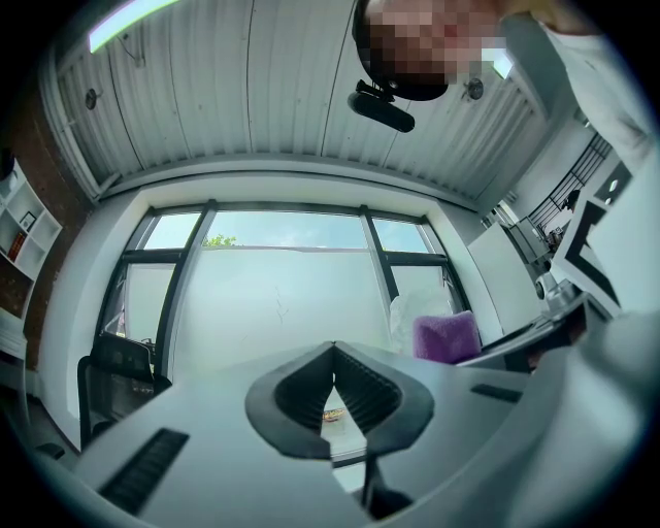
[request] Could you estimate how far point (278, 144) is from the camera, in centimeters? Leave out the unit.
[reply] 126.0
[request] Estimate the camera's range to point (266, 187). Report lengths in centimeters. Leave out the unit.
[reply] 135.6
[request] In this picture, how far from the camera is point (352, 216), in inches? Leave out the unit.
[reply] 66.3
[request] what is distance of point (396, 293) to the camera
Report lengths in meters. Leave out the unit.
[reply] 1.156
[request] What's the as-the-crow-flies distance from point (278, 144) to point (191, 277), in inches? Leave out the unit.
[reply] 57.0
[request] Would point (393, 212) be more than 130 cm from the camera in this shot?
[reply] Yes
